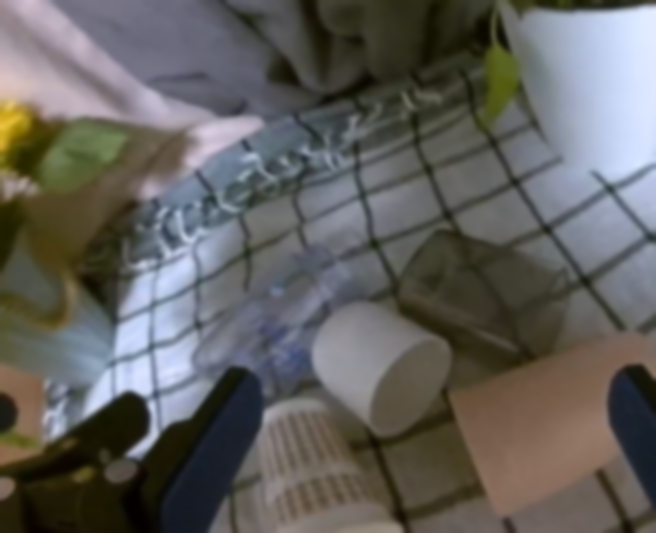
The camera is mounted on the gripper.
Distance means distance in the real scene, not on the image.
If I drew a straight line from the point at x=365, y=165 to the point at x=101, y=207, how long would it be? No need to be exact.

approx. 30 cm

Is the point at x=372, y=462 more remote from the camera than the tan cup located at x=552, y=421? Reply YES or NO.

YES

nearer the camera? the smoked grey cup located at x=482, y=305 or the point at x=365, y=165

the smoked grey cup located at x=482, y=305

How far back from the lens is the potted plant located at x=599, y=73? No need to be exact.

approx. 24 cm

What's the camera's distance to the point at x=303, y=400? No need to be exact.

approx. 28 cm

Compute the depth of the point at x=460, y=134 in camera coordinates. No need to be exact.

approx. 41 cm

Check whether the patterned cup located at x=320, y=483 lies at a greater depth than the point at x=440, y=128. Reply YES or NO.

NO

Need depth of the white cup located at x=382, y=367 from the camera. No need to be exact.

approx. 25 cm

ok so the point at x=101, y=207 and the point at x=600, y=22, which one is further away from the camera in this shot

the point at x=101, y=207

